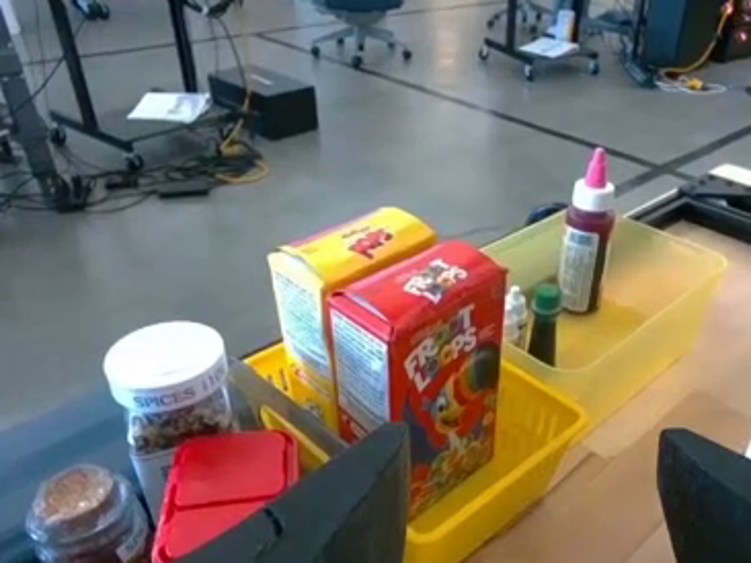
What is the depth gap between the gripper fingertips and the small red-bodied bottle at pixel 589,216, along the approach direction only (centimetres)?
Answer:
About 36 cm
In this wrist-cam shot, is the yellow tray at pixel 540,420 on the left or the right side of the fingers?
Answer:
Right
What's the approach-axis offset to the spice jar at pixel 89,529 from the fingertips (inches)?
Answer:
About 5 in
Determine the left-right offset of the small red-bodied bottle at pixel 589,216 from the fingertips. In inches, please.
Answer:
3 in to the right
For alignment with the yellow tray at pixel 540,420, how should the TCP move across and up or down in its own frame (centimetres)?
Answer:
2 cm to the right and 10 cm down
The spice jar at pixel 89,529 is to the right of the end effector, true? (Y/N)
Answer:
N
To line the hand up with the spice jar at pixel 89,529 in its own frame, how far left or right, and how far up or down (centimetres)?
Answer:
16 cm to the left and 10 cm down
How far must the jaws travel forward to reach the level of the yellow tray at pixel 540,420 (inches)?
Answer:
About 8 in
